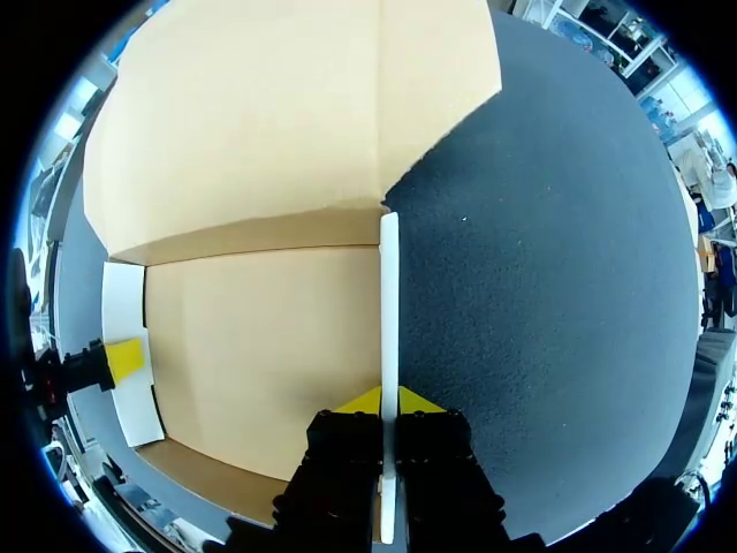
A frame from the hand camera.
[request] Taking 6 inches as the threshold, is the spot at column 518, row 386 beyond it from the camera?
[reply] no
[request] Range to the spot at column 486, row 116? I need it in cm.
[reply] 11.5 centimetres
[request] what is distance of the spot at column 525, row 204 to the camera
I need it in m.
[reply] 0.112 metres
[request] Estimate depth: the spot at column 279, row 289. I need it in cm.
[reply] 10.7 centimetres
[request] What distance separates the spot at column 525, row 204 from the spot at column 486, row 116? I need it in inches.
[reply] 2.6 inches
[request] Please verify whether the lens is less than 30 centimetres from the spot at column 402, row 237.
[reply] yes
